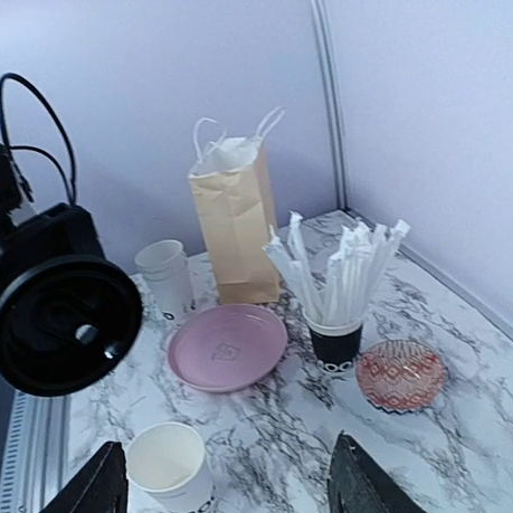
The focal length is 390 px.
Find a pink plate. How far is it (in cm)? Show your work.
Location: (229, 345)
Opposite edges: (170, 367), (284, 329)
Size in the image = sqrt((284 - 170)**2 + (367 - 329)**2) = 120 px
Actual size ~ 19.5 cm
Depth = focal length * actual size / size in the image = 390 * 19.5 / 120 = 63.4 cm
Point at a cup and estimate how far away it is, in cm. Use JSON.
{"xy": [168, 464], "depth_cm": 36.7}
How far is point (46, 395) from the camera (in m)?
0.190
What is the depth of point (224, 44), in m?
0.783
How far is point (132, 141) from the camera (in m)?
0.834
